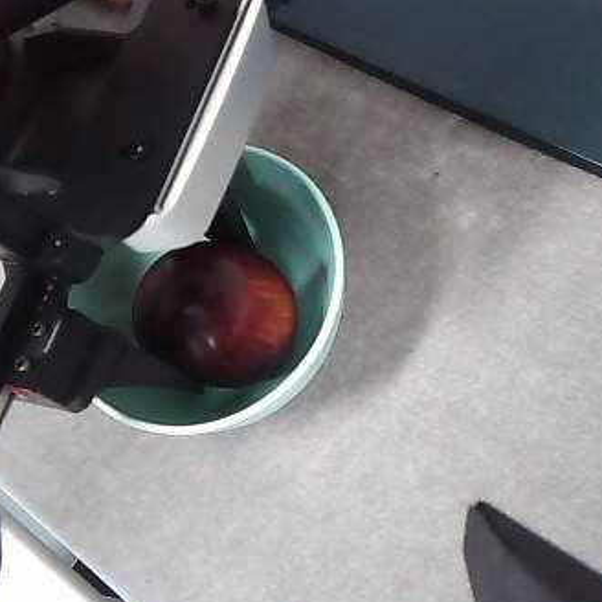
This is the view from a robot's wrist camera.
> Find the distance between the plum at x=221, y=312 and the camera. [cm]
31.1
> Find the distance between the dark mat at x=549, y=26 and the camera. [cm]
35.7
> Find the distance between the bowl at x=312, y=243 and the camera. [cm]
33.4
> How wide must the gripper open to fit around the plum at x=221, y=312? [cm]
6.6
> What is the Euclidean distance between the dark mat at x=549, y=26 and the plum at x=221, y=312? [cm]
19.3
